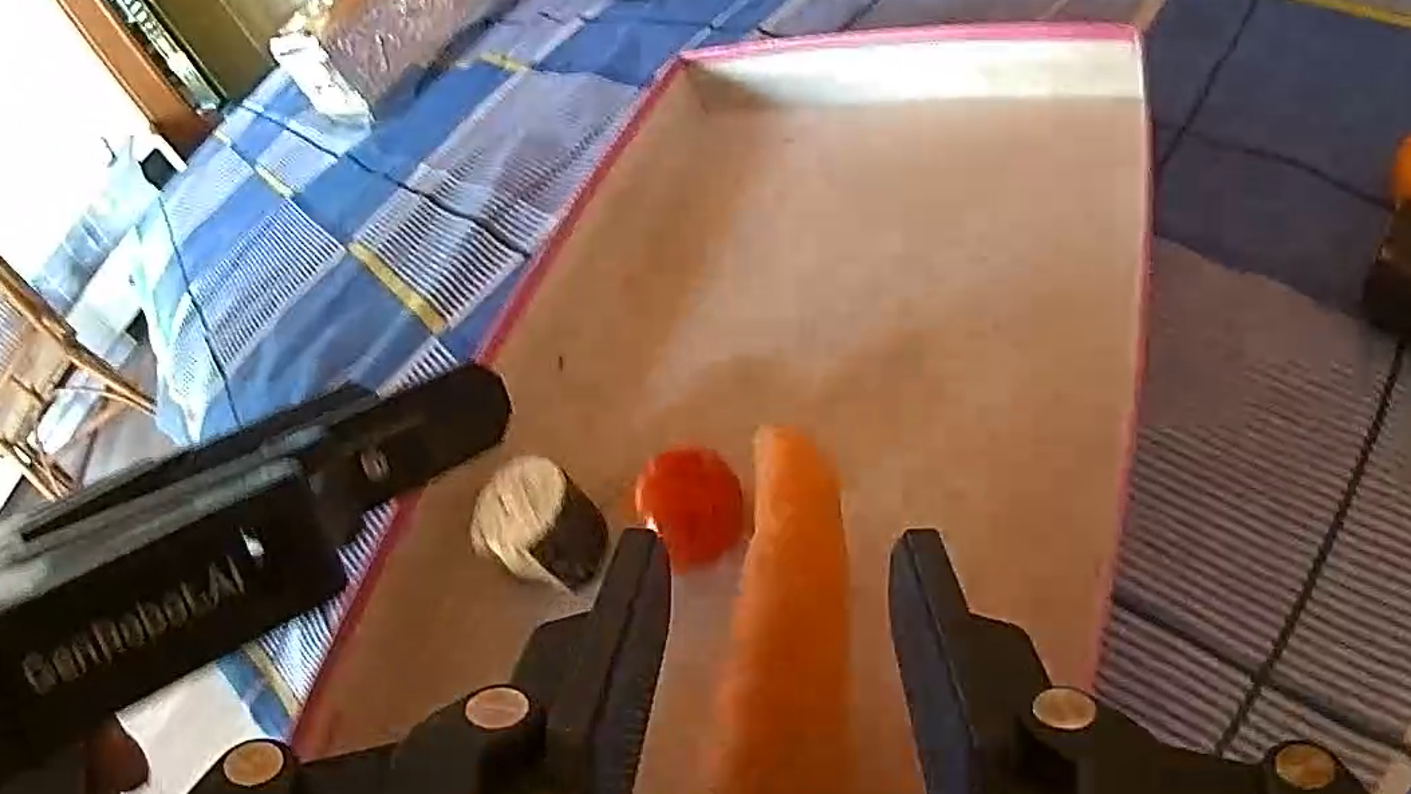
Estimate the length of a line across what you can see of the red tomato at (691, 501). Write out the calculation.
Real size ≈ 2.9 cm
Edge pixels: (661, 454), (724, 552)
Apparent size = sqrt((724 - 661)^2 + (552 - 454)^2) = 117 px
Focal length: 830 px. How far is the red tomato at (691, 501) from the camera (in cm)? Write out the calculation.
Distance from the camera = focal length * real size / apparent size = 830 * 2.9 / 117 = 20.6 cm
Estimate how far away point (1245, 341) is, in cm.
19.6
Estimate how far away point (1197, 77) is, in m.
0.264
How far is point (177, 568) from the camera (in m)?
0.079
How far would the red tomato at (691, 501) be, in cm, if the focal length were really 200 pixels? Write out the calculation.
Distance from the camera = focal length * real size / apparent size = 200 * 2.9 / 117 = 5.0 cm
